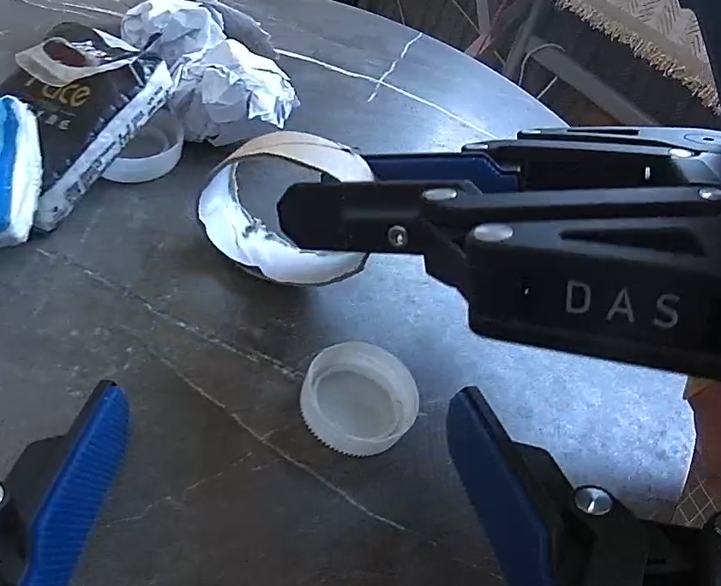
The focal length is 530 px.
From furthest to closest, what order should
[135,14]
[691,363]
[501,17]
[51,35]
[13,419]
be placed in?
[501,17] → [135,14] → [51,35] → [13,419] → [691,363]

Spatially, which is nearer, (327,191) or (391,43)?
(327,191)

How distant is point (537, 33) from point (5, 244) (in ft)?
4.082

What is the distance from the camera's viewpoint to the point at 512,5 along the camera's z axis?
1053 mm

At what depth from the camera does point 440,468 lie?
139mm

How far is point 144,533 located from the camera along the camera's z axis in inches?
3.99

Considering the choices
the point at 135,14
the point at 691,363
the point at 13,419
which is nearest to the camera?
the point at 691,363

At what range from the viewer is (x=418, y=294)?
18.4cm

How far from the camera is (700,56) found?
1.964 ft

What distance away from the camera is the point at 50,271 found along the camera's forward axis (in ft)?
0.453

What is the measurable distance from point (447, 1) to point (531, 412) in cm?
154.5

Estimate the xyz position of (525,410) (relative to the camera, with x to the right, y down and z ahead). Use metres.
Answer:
(0.054, 0.038, 0.162)

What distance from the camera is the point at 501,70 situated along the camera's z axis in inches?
47.16

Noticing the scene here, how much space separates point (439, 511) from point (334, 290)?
0.078 meters

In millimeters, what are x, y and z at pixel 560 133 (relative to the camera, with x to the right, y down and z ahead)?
(65, -49, 156)

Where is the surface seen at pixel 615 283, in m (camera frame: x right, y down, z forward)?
(0.040, -0.001, 0.075)

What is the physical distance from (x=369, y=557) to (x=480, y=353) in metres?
0.081

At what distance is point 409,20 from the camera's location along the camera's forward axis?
1.520 metres

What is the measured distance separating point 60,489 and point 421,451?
0.094m

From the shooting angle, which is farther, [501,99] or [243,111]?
[501,99]

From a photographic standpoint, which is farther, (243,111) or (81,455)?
(243,111)

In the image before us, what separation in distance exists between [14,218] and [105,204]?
5.7 cm

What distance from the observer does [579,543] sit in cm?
7.5
